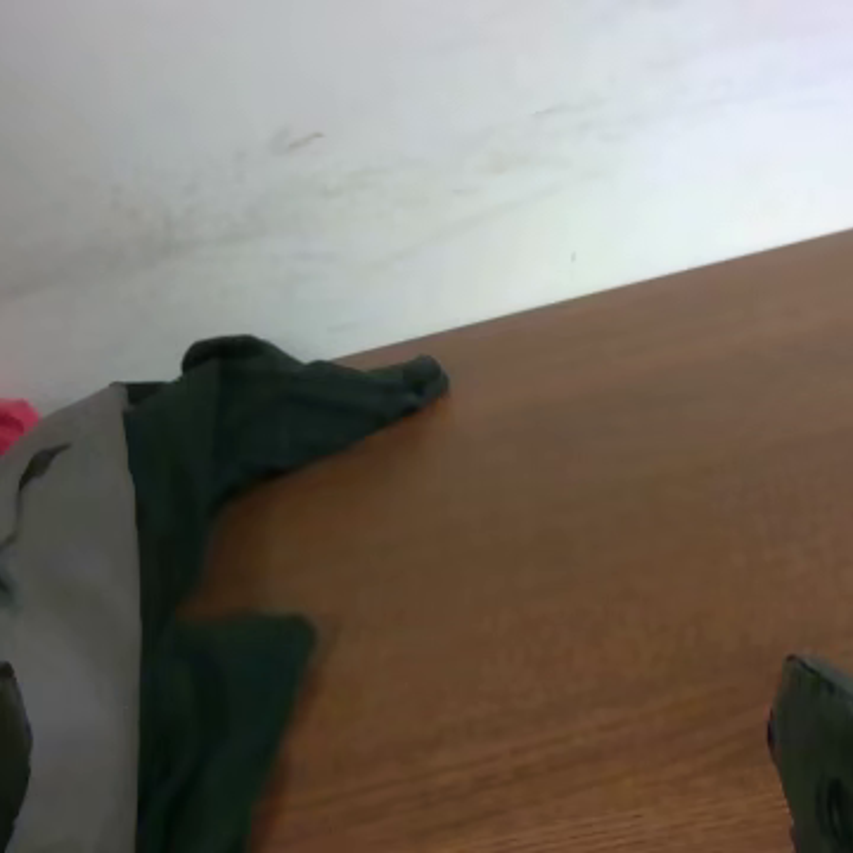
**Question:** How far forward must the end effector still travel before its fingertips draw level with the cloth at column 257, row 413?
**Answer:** Along the gripper's pointing direction, the cloth at column 257, row 413 lies ahead of the fingertips by 351 millimeters.

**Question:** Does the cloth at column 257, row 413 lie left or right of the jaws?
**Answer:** In this image, the cloth at column 257, row 413 sits on the gripper's left.

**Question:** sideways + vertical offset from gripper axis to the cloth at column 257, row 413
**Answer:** The alignment correction needed for the cloth at column 257, row 413 in the gripper frame is 90 millimeters left and 125 millimeters down.

